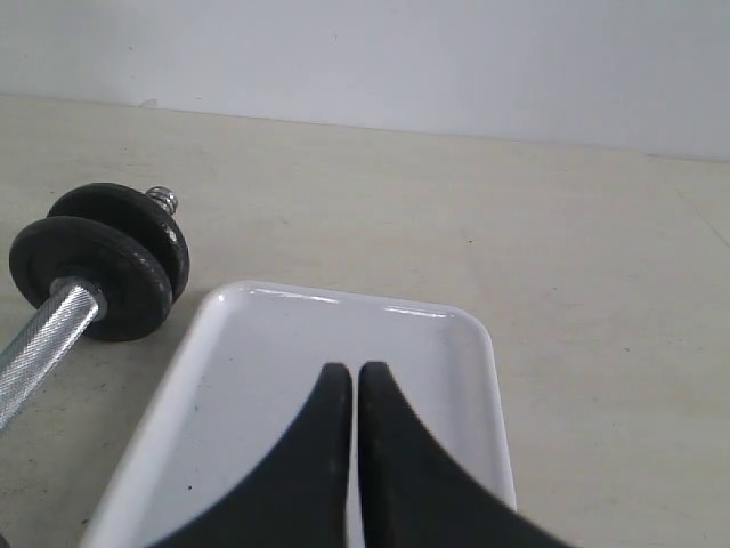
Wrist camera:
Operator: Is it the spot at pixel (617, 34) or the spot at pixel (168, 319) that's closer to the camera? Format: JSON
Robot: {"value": "spot at pixel (168, 319)"}
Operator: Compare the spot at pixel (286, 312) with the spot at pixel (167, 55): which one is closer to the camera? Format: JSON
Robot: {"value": "spot at pixel (286, 312)"}
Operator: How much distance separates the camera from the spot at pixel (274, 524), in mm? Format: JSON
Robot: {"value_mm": 63}
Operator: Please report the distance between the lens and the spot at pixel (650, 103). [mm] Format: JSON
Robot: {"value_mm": 641}
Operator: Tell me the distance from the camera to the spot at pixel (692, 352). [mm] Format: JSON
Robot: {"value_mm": 400}
